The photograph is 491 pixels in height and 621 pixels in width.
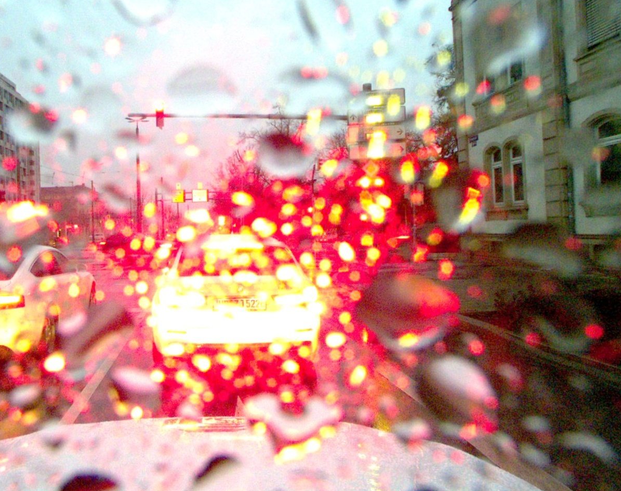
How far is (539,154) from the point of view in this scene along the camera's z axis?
16.0 metres

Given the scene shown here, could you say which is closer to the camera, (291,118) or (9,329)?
(9,329)

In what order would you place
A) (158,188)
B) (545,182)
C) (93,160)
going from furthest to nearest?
(158,188) → (93,160) → (545,182)

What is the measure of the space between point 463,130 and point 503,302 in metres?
9.22

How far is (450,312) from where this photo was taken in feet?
29.7

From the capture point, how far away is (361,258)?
5.11 metres

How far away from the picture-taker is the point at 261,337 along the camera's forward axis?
16.5 ft

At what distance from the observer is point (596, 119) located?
1421 centimetres

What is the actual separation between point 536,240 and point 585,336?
9.71 meters

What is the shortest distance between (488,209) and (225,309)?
49.3 feet

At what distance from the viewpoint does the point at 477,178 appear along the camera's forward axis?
62.8 feet

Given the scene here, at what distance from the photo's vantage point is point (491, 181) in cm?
1857

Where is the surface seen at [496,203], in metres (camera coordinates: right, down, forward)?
(5.77, -1.42, 18.54)

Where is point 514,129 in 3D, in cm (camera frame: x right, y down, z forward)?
(581, -349, 1696)

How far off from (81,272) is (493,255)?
14.4 metres

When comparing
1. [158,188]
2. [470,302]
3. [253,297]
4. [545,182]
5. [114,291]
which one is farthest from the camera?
[158,188]

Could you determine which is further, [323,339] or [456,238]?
[456,238]

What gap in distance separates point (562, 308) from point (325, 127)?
1106 cm

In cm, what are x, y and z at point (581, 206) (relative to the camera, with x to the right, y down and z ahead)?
(659, -101, 1484)

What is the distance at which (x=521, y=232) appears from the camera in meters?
16.9

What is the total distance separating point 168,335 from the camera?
4804 mm

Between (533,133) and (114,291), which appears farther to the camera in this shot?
(533,133)

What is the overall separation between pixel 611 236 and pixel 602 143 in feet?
7.51
